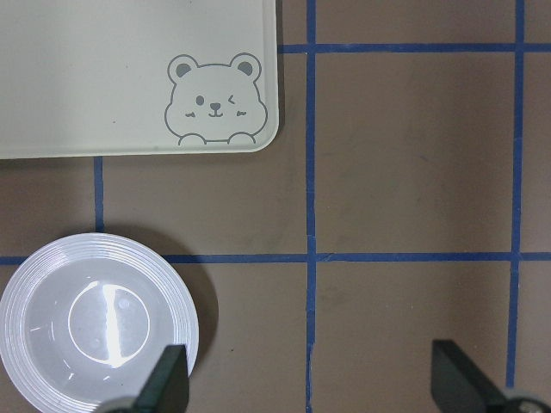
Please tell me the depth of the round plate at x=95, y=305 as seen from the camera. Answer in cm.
around 46.3 cm
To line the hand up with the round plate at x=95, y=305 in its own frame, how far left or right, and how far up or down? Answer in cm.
22.4 cm to the left and 9.1 cm down
